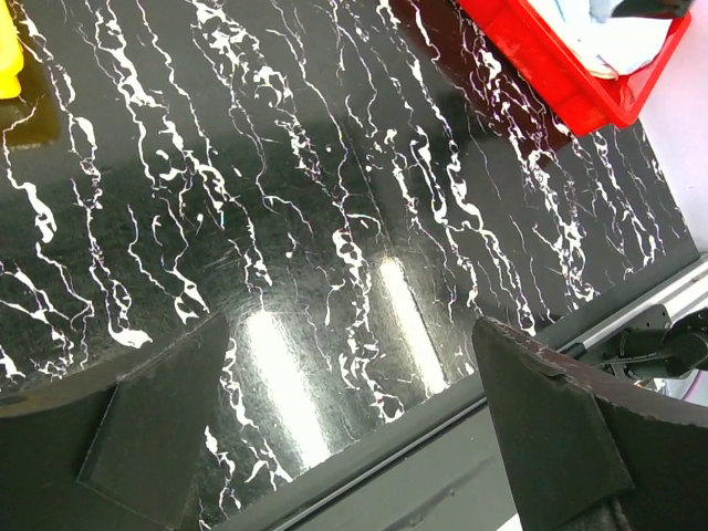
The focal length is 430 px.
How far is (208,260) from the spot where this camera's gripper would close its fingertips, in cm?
28.5

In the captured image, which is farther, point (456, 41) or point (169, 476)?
point (456, 41)

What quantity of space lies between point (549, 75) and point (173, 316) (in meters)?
0.55

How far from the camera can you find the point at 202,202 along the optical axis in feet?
1.33

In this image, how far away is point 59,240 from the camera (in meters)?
0.36

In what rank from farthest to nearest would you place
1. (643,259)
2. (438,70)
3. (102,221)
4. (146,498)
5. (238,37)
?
(643,259)
(438,70)
(238,37)
(102,221)
(146,498)

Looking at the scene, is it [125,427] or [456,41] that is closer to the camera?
[125,427]

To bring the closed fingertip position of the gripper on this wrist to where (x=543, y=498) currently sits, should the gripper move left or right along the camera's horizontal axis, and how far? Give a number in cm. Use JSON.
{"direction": "right", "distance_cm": 4.3}

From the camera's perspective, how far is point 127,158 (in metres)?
0.39

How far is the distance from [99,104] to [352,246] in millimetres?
270

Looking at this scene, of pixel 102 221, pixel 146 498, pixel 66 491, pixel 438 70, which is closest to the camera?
pixel 66 491

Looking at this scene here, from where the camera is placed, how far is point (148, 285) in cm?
37.6

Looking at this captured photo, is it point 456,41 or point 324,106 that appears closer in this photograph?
point 324,106

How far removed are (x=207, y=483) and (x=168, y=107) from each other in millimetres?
345

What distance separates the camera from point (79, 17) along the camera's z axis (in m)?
0.39

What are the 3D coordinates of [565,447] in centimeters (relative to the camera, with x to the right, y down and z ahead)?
(4.2, 3.5, 8.4)

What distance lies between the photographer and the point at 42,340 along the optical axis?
0.34 metres

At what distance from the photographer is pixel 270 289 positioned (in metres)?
0.42

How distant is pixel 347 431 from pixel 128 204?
0.966 ft

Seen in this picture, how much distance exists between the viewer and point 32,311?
34.1 centimetres

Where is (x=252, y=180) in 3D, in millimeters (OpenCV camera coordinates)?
(-102, -88, 428)

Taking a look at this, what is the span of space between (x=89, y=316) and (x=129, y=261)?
0.06 metres

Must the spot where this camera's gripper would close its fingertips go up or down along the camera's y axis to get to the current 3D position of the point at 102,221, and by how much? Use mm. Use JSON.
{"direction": "up", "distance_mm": 61}

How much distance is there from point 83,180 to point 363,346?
0.980 ft

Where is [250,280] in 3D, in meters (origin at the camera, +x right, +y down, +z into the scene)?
(-0.100, 0.010, 0.411)

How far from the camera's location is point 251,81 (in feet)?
1.46

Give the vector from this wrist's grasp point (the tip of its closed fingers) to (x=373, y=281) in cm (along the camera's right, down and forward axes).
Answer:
(2.1, -0.7, 31.0)
